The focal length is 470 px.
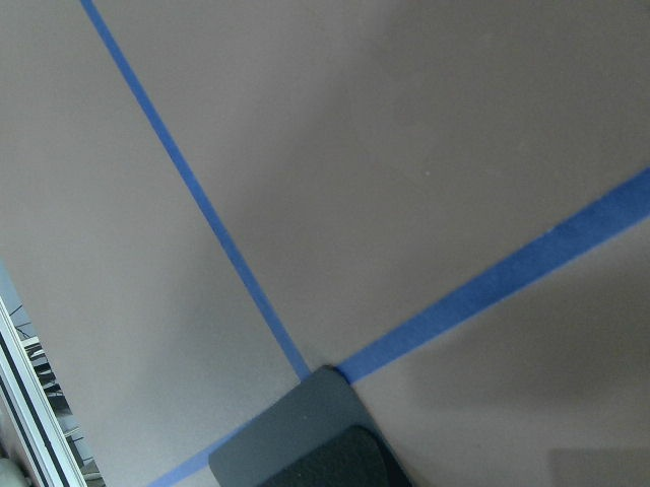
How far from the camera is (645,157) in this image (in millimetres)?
113

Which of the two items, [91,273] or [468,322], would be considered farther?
[91,273]

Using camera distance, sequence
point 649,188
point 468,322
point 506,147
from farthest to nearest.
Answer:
1. point 468,322
2. point 506,147
3. point 649,188

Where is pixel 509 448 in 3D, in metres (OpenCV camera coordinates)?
(0.062, 0.070, 0.157)

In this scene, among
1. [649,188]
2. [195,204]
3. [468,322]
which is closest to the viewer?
[649,188]

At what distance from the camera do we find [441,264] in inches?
6.24

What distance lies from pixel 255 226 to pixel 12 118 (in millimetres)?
337

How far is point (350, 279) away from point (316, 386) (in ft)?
0.202

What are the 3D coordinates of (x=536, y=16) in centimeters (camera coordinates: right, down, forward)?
(5.5, -5.9, 12.1)

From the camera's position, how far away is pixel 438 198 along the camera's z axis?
153 mm

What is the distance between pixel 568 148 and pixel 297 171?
0.340ft

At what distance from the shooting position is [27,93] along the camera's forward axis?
38.2 cm

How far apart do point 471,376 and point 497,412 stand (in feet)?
0.045

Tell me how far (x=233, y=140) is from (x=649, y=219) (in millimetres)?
165

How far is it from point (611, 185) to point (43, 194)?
437mm

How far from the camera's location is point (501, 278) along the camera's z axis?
145 mm

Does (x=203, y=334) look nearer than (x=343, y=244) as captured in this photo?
No

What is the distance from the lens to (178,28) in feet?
0.740

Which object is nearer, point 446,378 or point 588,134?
point 588,134

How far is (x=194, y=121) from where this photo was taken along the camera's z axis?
23.5 cm

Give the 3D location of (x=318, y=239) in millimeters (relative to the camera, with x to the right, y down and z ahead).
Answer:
(-3, -1, 195)

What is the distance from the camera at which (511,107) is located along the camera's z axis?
0.131 meters

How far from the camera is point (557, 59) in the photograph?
0.121 meters
